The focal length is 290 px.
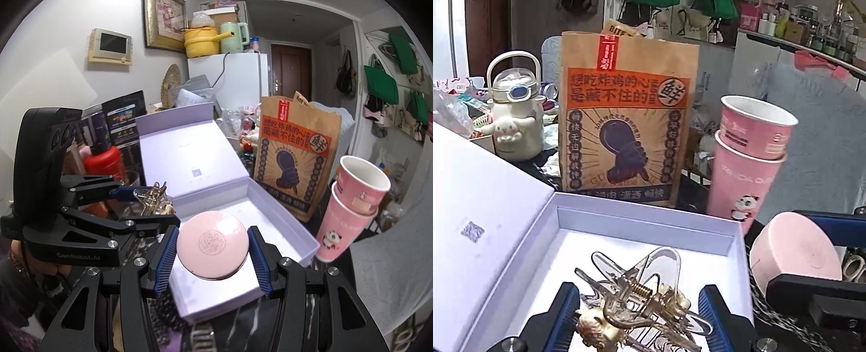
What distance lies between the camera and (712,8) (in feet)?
6.739

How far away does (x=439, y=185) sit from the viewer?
23.9 cm

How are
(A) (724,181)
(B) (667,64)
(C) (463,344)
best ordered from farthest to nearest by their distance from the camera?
(A) (724,181) > (B) (667,64) > (C) (463,344)

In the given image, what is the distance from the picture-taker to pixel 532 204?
0.293 meters

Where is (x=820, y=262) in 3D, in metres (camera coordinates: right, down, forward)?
(0.082, 0.038, 0.114)

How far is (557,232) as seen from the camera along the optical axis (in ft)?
1.123

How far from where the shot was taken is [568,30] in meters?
2.272

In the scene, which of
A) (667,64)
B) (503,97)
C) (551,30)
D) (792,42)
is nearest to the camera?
(667,64)

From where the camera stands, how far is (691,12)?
217.2 centimetres

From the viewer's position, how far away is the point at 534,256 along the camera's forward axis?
0.278 m

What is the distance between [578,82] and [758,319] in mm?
316

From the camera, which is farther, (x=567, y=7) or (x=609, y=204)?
(x=567, y=7)

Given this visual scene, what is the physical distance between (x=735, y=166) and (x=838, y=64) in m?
1.382

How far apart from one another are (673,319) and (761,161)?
232mm

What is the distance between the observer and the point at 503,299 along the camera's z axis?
21.6 centimetres

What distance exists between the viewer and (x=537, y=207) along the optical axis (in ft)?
0.961

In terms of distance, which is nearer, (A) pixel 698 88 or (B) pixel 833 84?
(B) pixel 833 84

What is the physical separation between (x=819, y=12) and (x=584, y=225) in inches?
75.25

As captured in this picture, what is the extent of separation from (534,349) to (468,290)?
6.65 inches

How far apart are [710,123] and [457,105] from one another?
5.952 ft

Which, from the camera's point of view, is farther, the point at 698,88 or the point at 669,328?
the point at 698,88

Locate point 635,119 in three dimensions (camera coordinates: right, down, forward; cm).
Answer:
(-1.6, -6.5, 32.4)

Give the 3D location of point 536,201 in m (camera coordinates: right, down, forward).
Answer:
(-0.124, 0.026, 0.299)
